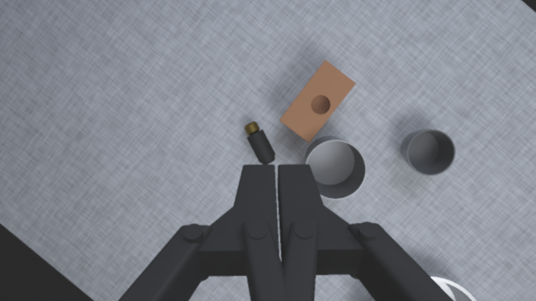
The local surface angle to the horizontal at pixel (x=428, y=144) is 0°.
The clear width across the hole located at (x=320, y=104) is 0.8 inches.
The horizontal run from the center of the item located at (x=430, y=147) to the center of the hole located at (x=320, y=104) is 5.3 inches.
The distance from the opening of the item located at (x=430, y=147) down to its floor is 1.4 inches.
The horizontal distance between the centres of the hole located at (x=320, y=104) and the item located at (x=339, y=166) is 2.8 inches.
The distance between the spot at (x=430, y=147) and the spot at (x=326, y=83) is 6.1 inches.
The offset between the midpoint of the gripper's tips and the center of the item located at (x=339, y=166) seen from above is 2.7 inches.
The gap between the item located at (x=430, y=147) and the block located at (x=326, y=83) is 3.5 inches.
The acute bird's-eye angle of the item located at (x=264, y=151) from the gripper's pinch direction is 63°.
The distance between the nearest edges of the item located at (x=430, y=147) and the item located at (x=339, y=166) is 2.0 inches.
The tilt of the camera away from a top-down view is 8°.
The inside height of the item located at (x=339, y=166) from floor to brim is 2.5 inches.
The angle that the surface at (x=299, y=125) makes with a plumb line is 90°.
